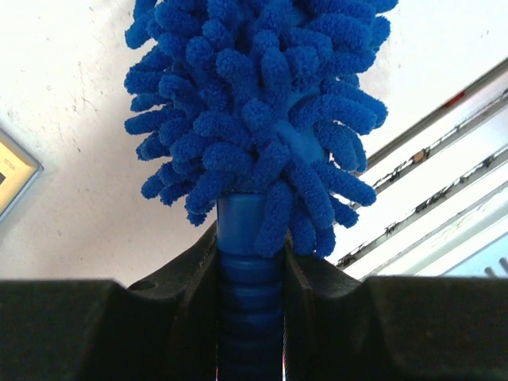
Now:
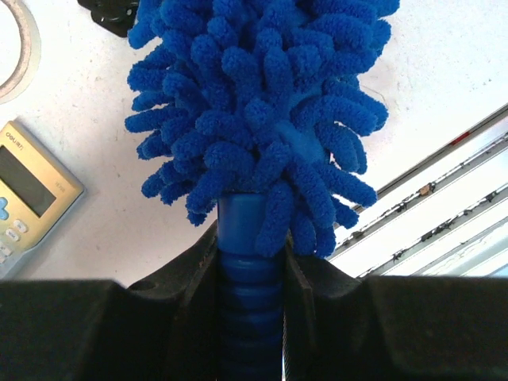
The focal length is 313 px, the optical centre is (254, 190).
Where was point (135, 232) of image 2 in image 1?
[101, 214]
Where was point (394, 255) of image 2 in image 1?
[387, 228]
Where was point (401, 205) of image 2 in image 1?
[393, 174]
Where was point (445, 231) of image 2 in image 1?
[440, 200]
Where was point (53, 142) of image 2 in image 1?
[1, 114]
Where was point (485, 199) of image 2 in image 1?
[482, 165]
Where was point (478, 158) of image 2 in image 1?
[474, 120]
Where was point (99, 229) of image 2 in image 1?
[60, 212]
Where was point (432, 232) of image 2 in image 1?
[427, 202]
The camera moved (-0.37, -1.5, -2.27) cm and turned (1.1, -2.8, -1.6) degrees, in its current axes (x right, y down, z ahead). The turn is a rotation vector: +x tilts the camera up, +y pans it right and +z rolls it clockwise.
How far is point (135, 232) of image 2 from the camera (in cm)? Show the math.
In image 1: (101, 214)
Lens distortion: small
Without the rotation = (101, 214) rotated by (-1.1, 2.8, 1.6) degrees = (119, 215)
Shift in y = 215 - 232 = -17 px
Pixels from centre = 215 - 190 = 25 px
Depth = (focal length · move down - pixels from centre · move ahead) / shift = (313 · (-1.5) - 25 · (-2.27)) / (-17) = (-469.5 - (-56.75)) / (-17) = -412.75 / (-17) = 24.3 cm
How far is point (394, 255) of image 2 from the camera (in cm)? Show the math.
In image 1: (387, 228)
Lens distortion: small
Without the rotation = (387, 228) rotated by (-1.1, 2.8, 1.6) degrees = (405, 239)
Shift in y = 239 - 255 = -16 px
Pixels from centre = 239 - 190 = 49 px
Depth = (focal length · move down - pixels from centre · move ahead) / shift = (313 · (-1.5) - 49 · (-2.27)) / (-16) = (-469.5 - (-111.23)) / (-16) = -358.27 / (-16) = 22.4 cm
